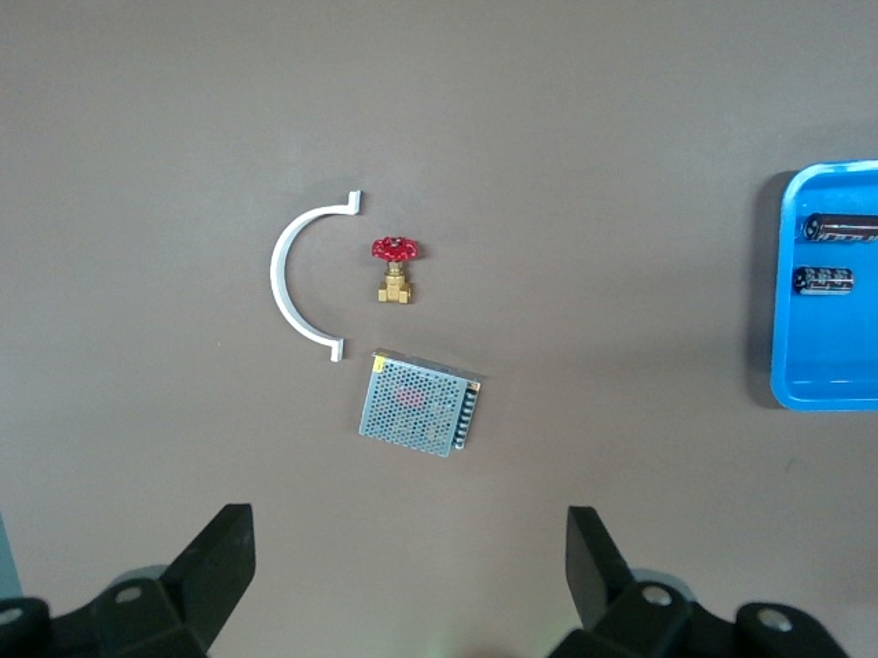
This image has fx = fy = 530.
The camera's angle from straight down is 12°.
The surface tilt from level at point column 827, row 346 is 0°.
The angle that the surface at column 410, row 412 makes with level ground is 6°.
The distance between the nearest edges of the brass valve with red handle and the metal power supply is 5.3 centimetres.
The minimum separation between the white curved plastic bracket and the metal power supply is 4.1 centimetres.
